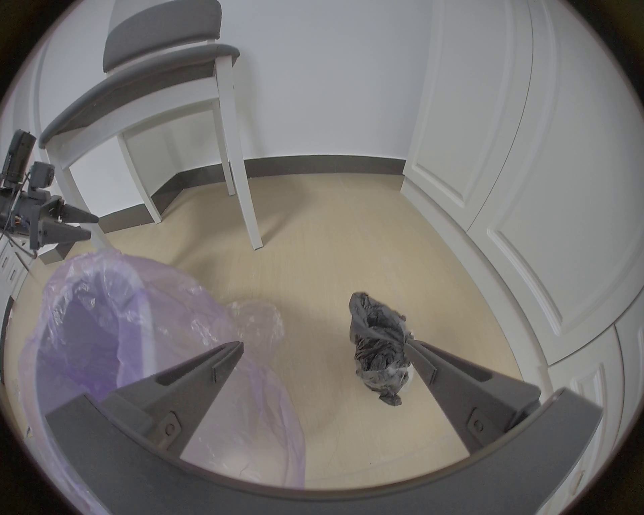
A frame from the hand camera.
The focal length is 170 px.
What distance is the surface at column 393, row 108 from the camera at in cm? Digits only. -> 60.7
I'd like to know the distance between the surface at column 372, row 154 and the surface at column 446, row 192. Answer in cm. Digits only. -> 47.4
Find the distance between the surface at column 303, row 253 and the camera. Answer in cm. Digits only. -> 44.4
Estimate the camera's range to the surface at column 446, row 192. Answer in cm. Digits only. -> 45.0
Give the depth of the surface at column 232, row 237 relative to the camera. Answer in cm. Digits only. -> 47.5
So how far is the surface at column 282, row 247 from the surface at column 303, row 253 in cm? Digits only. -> 5.9
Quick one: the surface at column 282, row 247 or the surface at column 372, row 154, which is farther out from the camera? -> surface at column 372, row 154
